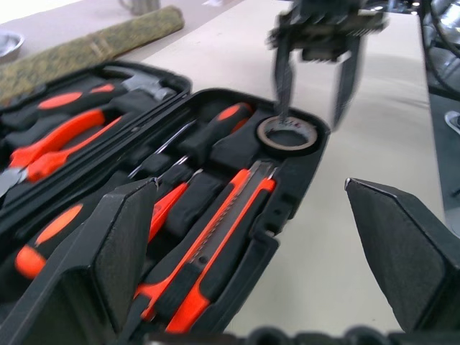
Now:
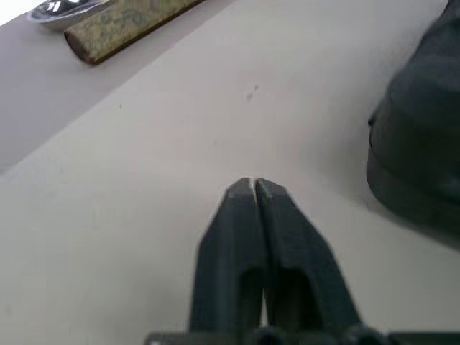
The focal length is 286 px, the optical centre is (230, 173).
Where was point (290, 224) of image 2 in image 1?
on the gripper
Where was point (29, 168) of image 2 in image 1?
out of view
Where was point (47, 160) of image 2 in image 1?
out of view
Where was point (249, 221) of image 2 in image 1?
on the gripper
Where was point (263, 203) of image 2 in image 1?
on the gripper
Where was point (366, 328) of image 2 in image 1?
on the gripper
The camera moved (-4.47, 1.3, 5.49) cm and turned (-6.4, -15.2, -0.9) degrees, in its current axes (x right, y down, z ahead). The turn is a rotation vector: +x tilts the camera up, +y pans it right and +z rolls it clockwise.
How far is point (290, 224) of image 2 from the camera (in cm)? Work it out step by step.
Match in image 1: it moves with the camera, so can't triangulate
Estimated depth ≈ 6.9 cm
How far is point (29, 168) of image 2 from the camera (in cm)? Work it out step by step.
Match in image 1: out of view, so can't triangulate
Estimated depth ≈ 20.4 cm
